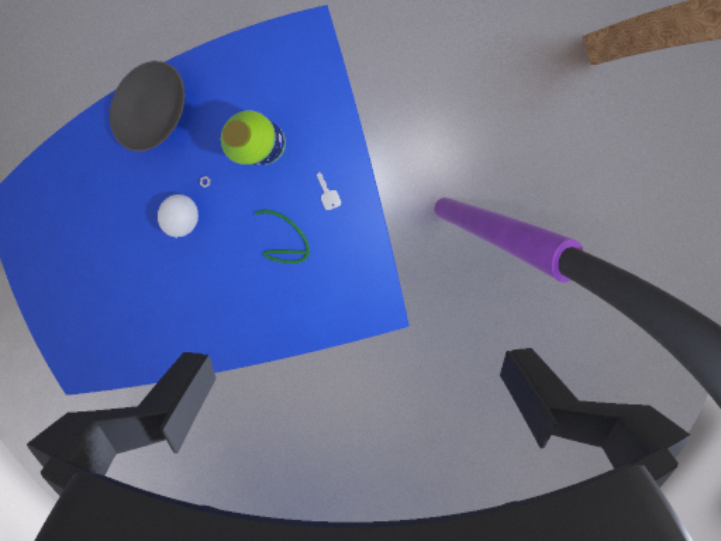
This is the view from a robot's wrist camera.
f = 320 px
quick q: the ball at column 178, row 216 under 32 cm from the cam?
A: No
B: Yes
A
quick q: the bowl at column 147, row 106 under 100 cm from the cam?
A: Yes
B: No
A
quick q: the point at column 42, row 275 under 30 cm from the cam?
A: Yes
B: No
B
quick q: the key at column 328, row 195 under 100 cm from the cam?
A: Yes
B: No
A
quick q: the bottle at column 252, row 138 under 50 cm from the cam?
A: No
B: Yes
B
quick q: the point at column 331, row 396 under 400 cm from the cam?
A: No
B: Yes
B
